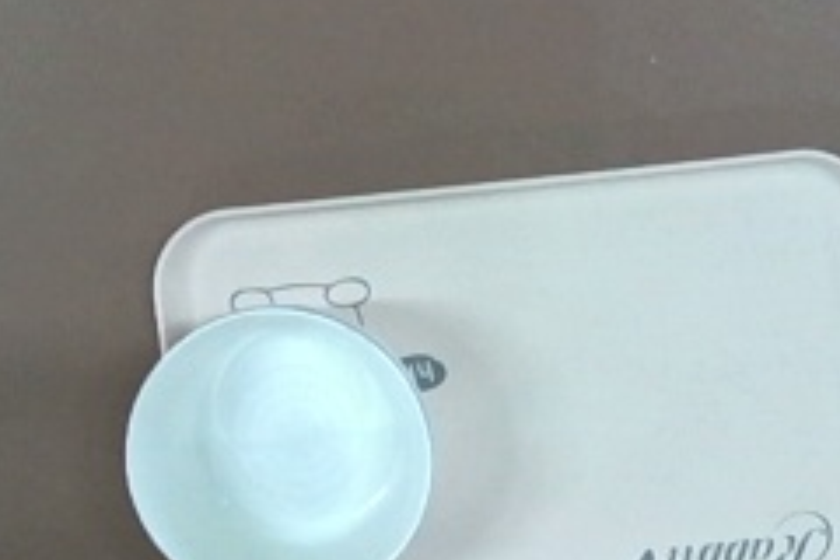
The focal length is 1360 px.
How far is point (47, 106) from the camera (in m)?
0.567
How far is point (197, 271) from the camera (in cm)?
57.3
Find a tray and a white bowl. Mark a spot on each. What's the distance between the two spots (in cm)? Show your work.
Tray: at (652, 355), depth ~ 57.6 cm
White bowl: at (278, 435), depth ~ 56.7 cm
Offset across the image ~ 16.1 cm
Depth offset = 57.6 - 56.7 = 0.9 cm
Total distance = sqrt(offset across the image**2 + depth offset**2) = sqrt(16.1**2 + 0.9**2) = 16.1 cm
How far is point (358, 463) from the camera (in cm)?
56.5
